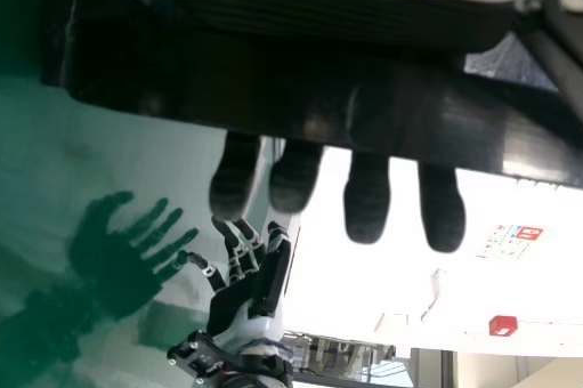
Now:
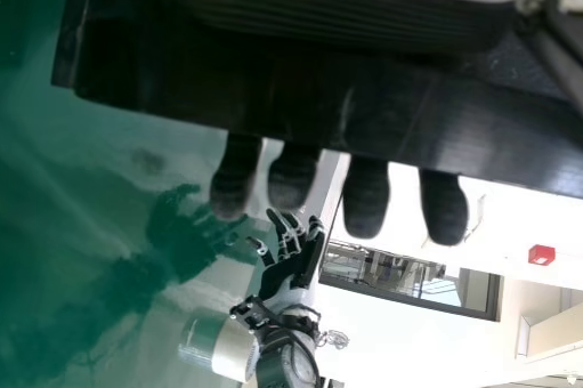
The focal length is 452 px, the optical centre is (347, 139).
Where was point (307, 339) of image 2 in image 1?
[279, 387]
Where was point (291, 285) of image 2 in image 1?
[250, 314]
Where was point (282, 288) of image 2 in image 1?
[238, 318]
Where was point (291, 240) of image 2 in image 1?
[245, 255]
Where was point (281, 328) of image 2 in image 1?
[241, 374]
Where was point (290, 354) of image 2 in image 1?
out of view
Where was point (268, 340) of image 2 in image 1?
out of view
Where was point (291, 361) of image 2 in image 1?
out of view
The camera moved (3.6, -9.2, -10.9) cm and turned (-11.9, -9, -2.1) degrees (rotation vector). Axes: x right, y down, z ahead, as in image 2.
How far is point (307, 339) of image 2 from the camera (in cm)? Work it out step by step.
Match in image 1: (279, 387)
Lens distortion: too large to triangulate
Depth ≈ 42.8 cm
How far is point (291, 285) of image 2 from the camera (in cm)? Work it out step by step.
Match in image 1: (250, 314)
Lens distortion: too large to triangulate
Depth ≈ 46.1 cm
